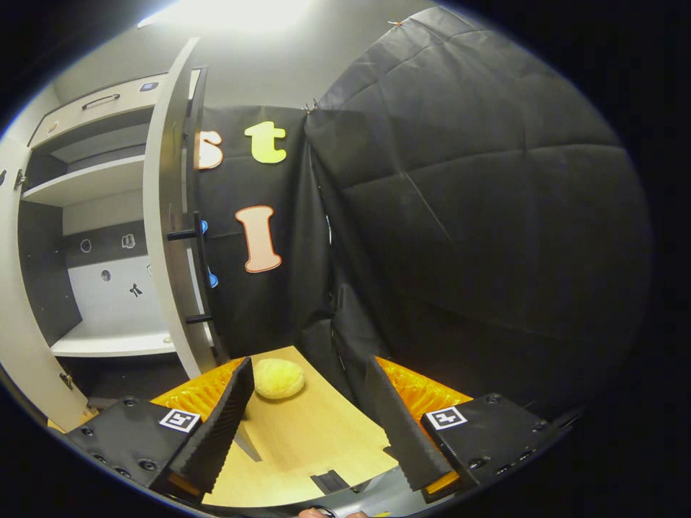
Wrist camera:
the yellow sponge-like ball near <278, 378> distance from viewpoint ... 59 centimetres.
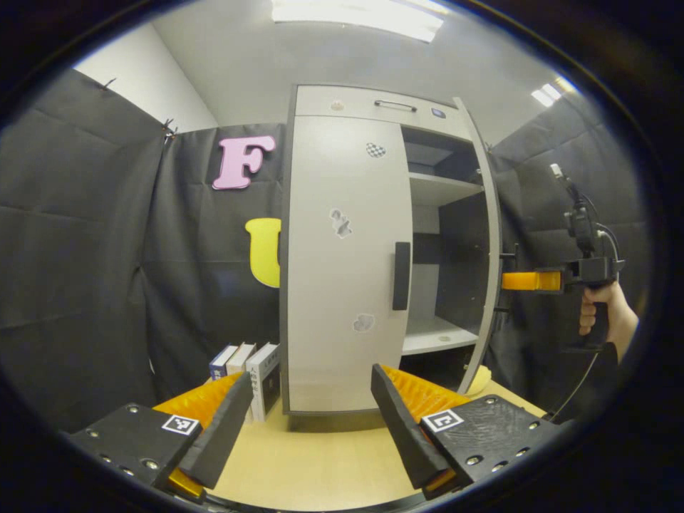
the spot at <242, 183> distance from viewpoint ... 92 centimetres.
